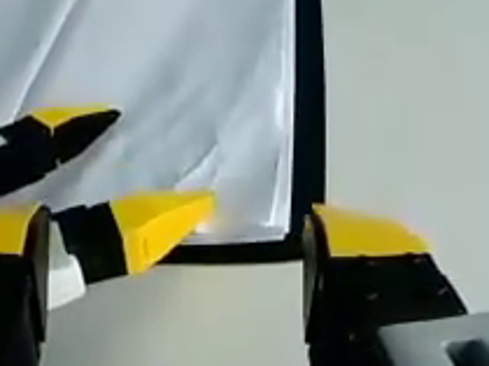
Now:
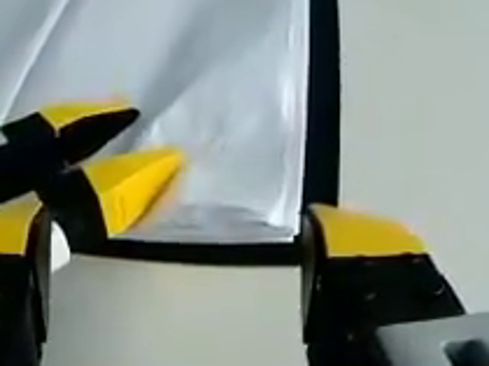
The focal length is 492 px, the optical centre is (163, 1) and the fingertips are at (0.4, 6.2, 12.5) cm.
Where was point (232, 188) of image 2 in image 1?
[230, 192]
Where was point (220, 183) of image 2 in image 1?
[218, 188]
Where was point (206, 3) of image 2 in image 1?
[198, 19]
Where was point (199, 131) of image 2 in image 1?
[196, 140]
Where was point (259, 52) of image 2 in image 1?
[250, 64]
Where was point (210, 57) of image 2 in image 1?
[203, 69]
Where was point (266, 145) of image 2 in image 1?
[261, 152]
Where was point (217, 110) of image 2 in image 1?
[213, 120]
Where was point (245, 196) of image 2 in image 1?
[242, 200]
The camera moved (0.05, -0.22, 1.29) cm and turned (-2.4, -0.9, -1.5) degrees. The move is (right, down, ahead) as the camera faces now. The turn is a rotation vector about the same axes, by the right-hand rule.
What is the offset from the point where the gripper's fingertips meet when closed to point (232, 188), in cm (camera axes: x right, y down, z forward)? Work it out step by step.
Same point in image 1: (230, 192)
Lens distortion: large, but it has little effect on this depth
Corrected for the turn = (230, 192) rotated by (2.4, 0.9, 1.5) degrees = (232, 171)
Parallax in y = 171 - 188 = -17 px
Pixels from centre = 171 - 1 = 170 px
Depth = (focal length × move down - pixels from centre × move ahead) / parallax = (492 × (-0.22) - 170 × 1.29) / (-17) = (-108.24 - 219.3) / (-17) = -327.54 / (-17) = 19.3 cm
Right of the camera ≈ 2.9 cm
Down from the camera ≈ 7.7 cm
From the fingertips = (right, down, depth) - fingertips = (2.9, 7.7, 19.3) - (0.4, 6.2, 12.5) = (2.5, 1.5, 6.8) cm
Between the fingers? no
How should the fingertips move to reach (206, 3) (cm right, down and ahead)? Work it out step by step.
Same point in image 1: (198, 19)
Lens distortion: small
Corrected for the turn = (198, 19) rotated by (2.4, 0.9, 1.5) degrees = (206, -1)
Parallax in y = -1 - 3 = -4 px, too small to triangulate
Depth by eye ≈ 30.1 cm
Right of the camera = (x - centre x) × depth / focal length = (206 - 163) × 30.1 / 492 = 2.6 cm
Down from the camera = (y - centre y) × depth / focal length = (3 - 1) × 30.1 / 492 = 0.1 cm
From the fingertips = (right, down, depth) - fingertips = (2.6, 0.1, 30.1) - (0.4, 6.2, 12.5) = (2.2, -6.1, 17.6) cm
Between the fingers? no
